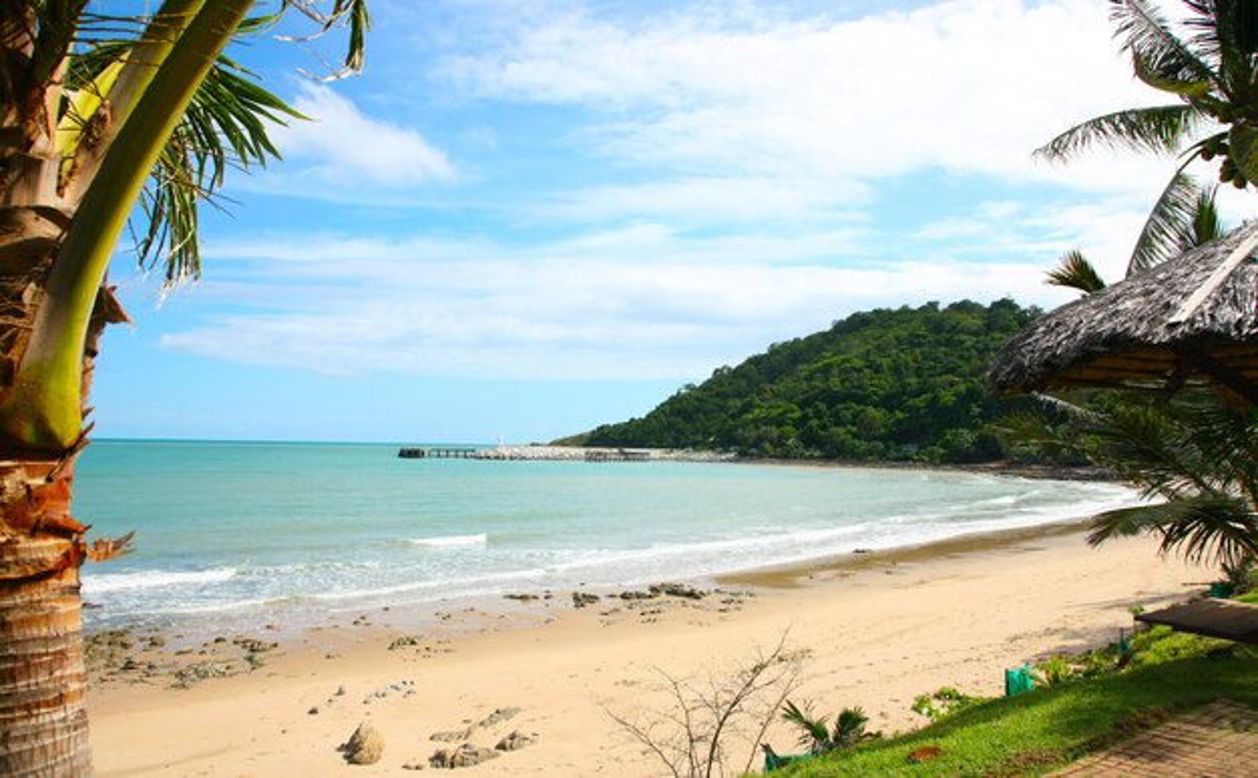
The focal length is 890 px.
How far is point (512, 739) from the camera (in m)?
7.402
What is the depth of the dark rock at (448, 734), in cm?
765.6
